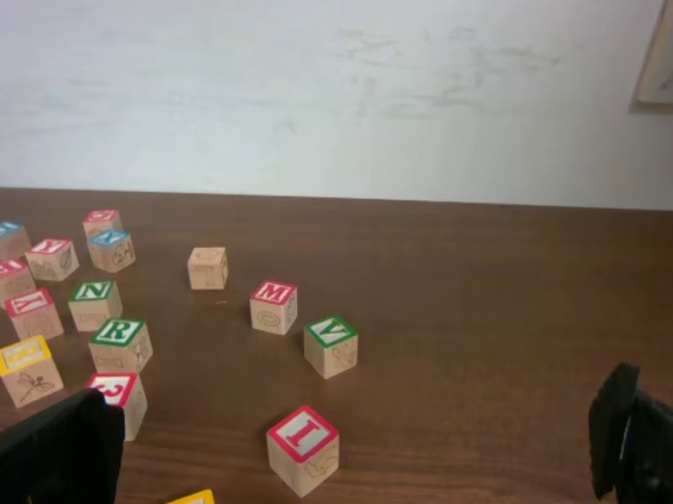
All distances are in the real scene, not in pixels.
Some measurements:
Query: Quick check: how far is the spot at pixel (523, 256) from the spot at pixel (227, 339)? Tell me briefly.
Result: ~32.8cm
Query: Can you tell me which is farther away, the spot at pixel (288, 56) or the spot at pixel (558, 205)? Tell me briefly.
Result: The spot at pixel (558, 205).
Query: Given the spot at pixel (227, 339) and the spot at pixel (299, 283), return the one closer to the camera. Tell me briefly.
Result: I'd say the spot at pixel (227, 339).
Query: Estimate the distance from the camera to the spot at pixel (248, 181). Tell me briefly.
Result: I'd estimate 62.4cm.
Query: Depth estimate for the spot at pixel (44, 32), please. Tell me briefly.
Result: It's roughly 53.6cm from the lens.
